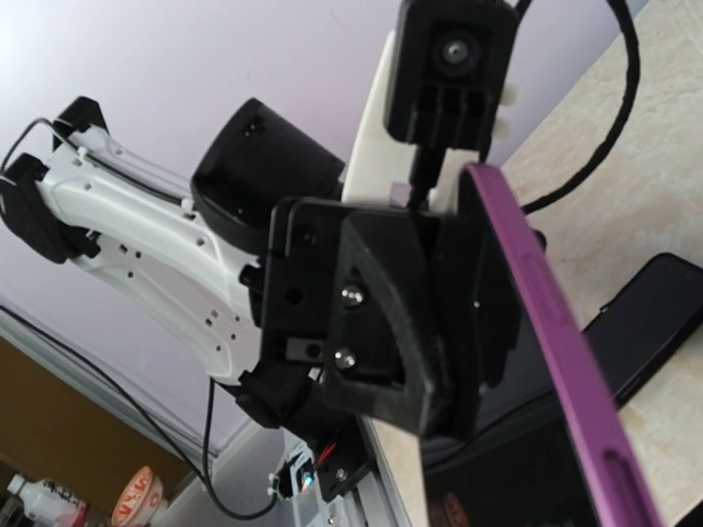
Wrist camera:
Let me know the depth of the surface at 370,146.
That's 19.8 cm.

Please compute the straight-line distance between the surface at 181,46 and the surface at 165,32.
Roughly 2.8 cm in a straight line.

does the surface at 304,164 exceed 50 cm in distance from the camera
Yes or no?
no

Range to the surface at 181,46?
That's 67.2 cm.

